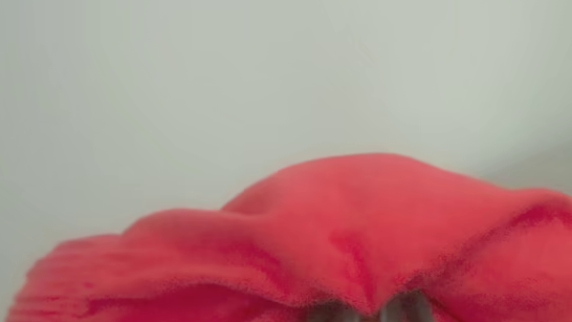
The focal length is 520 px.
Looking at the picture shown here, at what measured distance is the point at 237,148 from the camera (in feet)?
1.92

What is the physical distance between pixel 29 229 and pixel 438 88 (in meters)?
0.50

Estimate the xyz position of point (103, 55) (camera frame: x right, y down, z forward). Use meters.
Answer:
(-0.154, -0.090, 0.481)

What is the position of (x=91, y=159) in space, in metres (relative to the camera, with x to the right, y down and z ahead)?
(-0.179, 0.001, 0.519)

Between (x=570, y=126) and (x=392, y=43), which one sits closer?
(x=392, y=43)

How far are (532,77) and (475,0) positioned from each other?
0.20 meters

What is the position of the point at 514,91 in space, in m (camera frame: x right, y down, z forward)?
(0.353, -0.109, 0.758)

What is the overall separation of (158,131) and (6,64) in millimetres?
136

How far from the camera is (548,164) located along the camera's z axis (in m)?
0.64

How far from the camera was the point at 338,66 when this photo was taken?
595mm

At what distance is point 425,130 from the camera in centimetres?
70.9

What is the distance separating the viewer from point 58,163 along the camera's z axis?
50.6cm

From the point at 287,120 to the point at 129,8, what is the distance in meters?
0.20

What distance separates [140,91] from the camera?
510mm

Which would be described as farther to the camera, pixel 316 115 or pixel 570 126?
pixel 570 126

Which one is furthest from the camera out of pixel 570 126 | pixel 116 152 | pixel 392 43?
pixel 570 126

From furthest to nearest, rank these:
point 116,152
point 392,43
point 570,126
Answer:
point 570,126
point 392,43
point 116,152

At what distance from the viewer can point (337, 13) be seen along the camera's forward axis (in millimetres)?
563

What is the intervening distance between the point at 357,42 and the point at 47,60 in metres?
0.31

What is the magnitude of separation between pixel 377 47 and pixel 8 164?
390 millimetres

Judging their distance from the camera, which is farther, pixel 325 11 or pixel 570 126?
pixel 570 126

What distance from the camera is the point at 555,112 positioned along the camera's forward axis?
83.3 centimetres

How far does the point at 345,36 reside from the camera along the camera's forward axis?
0.58 meters
